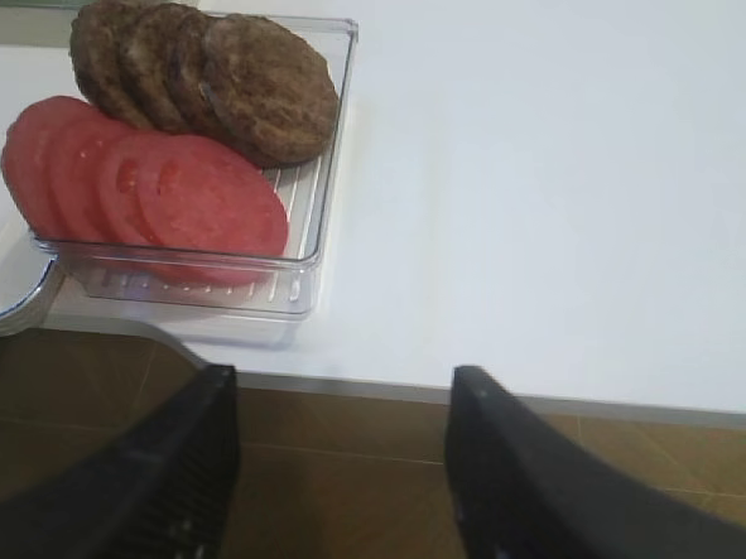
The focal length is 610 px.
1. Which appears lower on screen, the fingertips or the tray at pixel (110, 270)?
the fingertips
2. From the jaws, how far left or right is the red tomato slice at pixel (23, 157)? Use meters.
left 0.14 meters
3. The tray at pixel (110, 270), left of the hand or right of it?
left
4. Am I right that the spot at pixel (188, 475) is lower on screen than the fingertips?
yes
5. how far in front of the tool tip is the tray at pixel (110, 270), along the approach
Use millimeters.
175 millimeters
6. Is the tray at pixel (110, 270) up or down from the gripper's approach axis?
down
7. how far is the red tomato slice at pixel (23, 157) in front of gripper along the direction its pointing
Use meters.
0.17 meters
